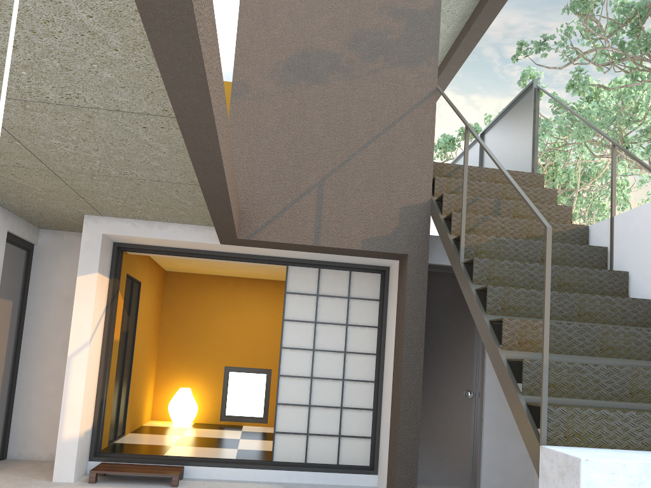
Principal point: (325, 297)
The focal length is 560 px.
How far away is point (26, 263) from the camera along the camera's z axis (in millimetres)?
5318

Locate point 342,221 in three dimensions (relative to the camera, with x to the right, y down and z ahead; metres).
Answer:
(0.14, -0.63, 4.65)

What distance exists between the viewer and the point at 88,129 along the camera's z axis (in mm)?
2830

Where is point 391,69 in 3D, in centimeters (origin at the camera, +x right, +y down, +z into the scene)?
(57, -196, 484)

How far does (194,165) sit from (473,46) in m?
5.37

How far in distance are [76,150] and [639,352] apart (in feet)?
11.3

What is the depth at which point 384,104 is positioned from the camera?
480cm

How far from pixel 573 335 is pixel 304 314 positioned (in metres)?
2.63

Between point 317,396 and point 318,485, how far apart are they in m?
0.78

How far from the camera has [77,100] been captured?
249 cm

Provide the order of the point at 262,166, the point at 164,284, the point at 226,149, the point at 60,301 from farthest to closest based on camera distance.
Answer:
the point at 164,284 > the point at 60,301 > the point at 262,166 > the point at 226,149

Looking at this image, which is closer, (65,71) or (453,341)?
(65,71)

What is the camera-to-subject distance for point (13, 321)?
5162 millimetres

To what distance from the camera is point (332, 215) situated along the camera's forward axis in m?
4.64

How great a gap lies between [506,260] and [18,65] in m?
2.95

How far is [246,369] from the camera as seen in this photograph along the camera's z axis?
7.87 metres

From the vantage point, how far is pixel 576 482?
232 centimetres

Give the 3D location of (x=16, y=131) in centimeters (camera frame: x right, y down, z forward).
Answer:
(-161, -86, 293)

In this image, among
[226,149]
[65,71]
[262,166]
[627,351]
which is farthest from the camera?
[262,166]

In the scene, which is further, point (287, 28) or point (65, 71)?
point (287, 28)

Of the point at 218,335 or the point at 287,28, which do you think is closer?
the point at 287,28

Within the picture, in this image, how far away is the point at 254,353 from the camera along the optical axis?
789 centimetres

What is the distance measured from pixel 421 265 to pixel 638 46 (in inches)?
136
